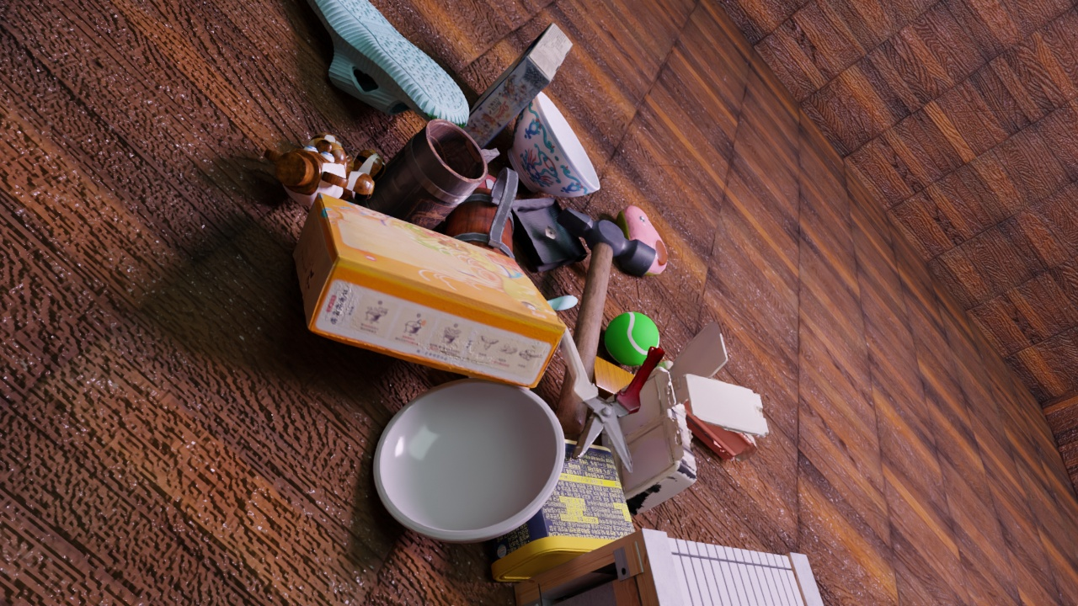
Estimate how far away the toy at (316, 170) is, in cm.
68.3
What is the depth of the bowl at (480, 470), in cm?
61.3
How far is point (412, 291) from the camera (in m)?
0.602
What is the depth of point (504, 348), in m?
0.738
